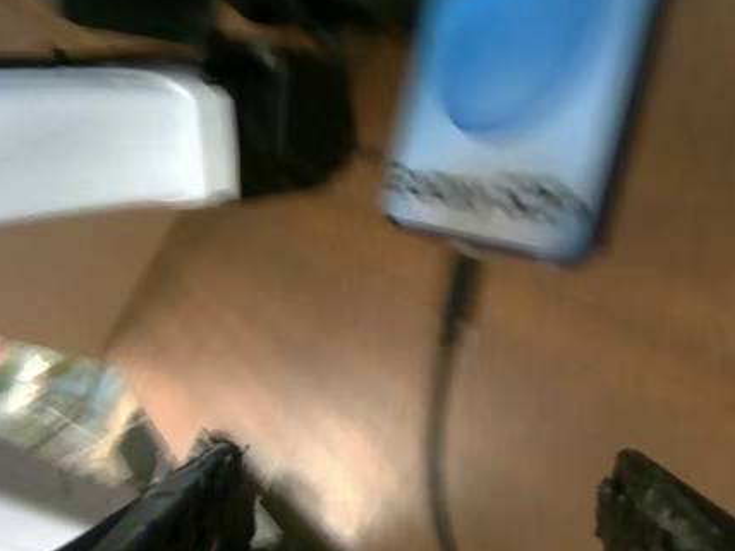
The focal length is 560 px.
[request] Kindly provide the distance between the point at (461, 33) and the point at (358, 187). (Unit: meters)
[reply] ~0.460 metres.
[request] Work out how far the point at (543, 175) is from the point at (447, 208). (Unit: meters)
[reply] ~0.031 metres.
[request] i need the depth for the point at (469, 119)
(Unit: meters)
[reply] ~0.145 metres.
